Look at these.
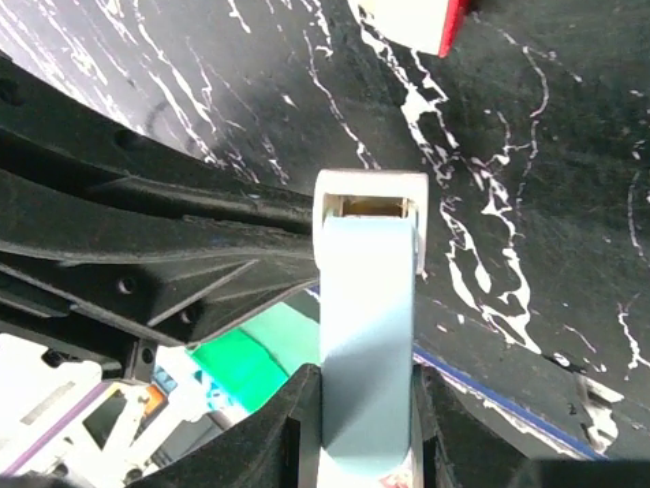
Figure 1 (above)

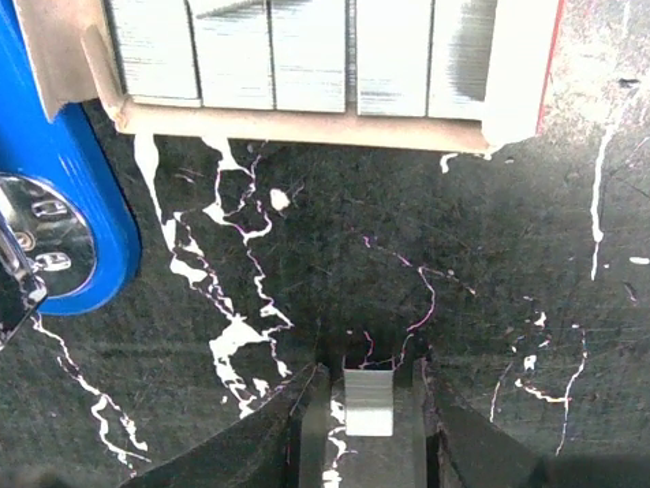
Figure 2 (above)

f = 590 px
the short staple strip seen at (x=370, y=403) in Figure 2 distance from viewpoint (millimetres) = 152
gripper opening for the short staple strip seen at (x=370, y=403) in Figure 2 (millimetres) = 13
